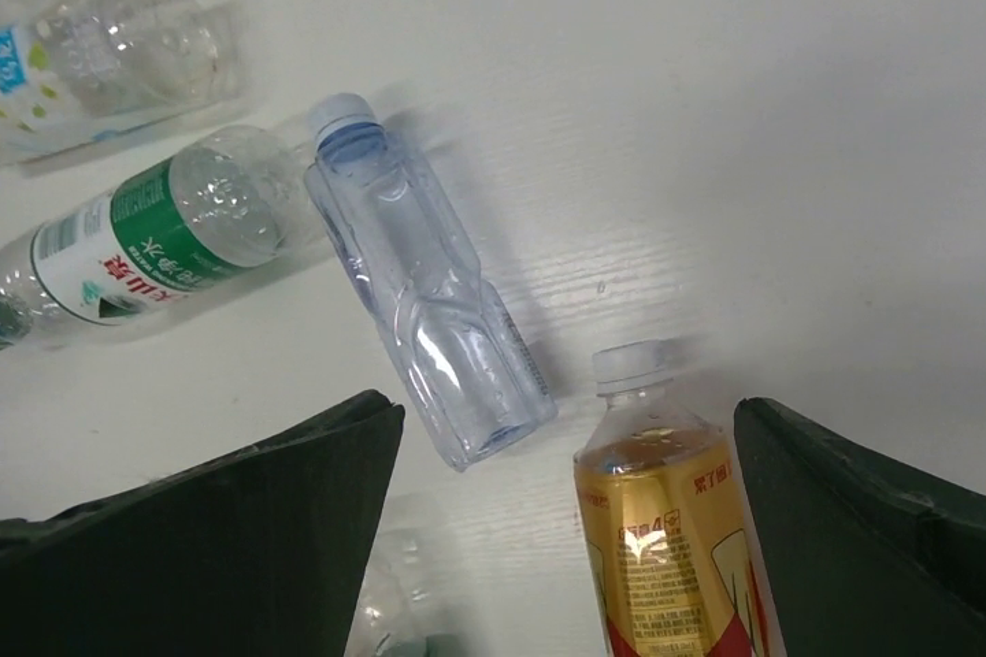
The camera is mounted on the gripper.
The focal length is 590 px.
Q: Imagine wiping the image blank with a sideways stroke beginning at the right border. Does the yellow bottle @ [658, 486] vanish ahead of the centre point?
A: yes
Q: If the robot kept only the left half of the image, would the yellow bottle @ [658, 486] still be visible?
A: no
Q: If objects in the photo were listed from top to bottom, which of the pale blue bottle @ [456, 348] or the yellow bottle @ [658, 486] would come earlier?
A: the pale blue bottle
